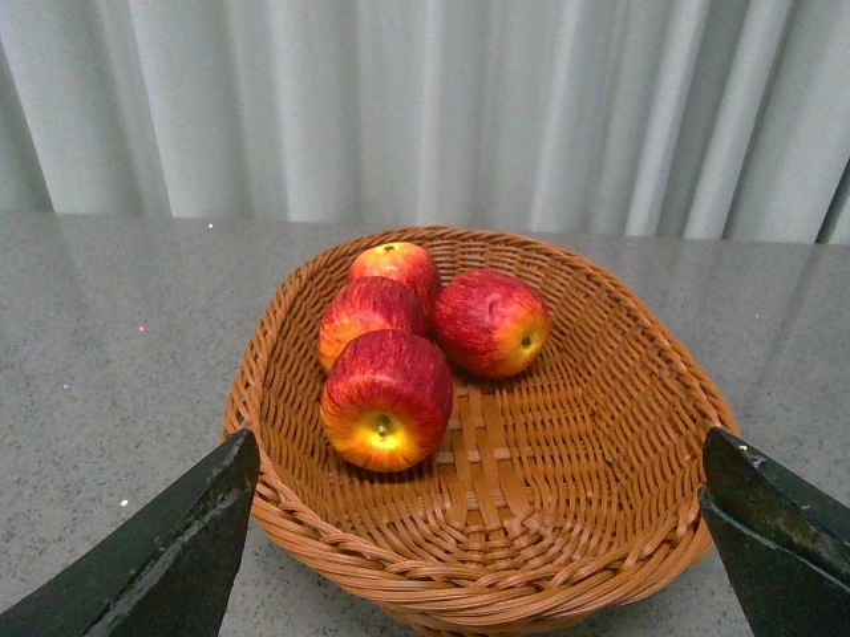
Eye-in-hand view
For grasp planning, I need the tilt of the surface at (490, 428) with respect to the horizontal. ~2 deg.
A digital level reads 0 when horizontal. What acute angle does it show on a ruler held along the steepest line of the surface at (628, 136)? ~90 deg.
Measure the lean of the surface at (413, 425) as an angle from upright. ~0 deg.
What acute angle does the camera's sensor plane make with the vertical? ~29 deg.
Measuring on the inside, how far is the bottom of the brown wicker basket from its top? ~6.0 centimetres.
